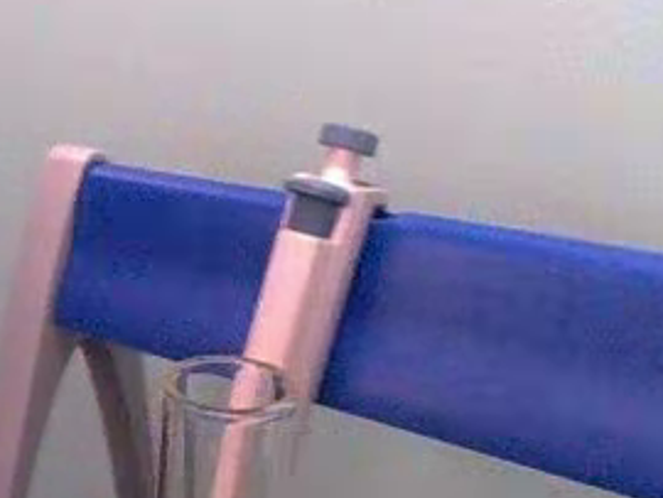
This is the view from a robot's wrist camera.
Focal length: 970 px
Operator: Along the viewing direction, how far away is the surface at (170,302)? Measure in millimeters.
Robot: 358 millimeters.
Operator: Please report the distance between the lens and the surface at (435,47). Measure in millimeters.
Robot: 426 millimeters.
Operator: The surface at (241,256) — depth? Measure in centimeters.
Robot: 34.7 centimeters.
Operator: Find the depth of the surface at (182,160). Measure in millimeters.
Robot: 494 millimeters.
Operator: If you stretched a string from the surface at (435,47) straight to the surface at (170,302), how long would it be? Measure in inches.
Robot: 6.3 inches.
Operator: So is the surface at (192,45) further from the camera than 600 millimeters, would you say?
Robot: No.
